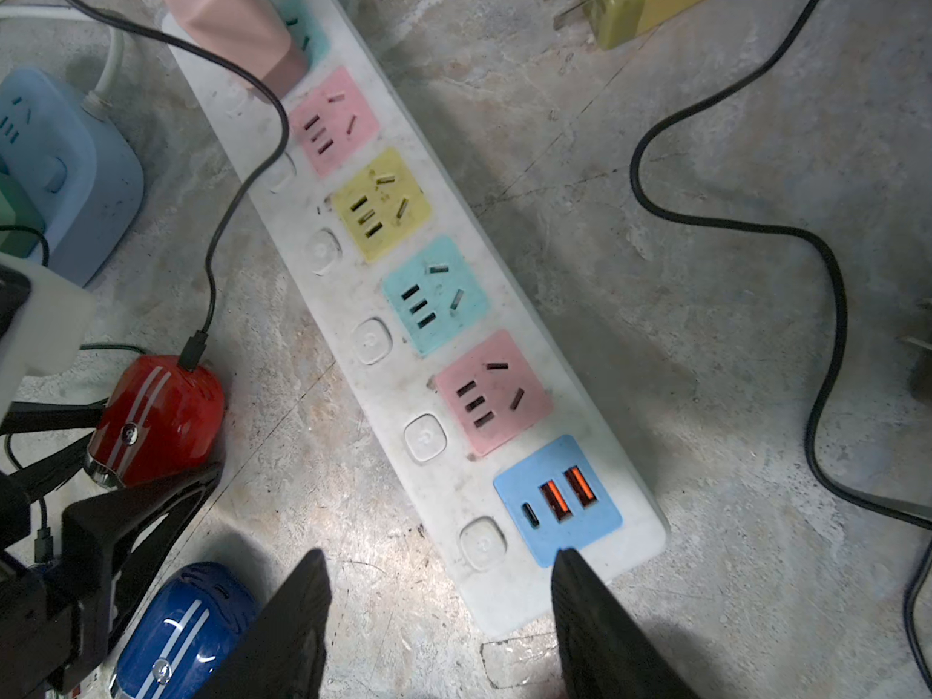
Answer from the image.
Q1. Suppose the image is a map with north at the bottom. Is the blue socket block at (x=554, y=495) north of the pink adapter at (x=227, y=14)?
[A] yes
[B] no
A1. [A]

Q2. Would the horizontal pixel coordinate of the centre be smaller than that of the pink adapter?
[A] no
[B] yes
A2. [A]

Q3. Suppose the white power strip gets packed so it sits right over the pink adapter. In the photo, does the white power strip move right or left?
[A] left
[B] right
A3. [A]

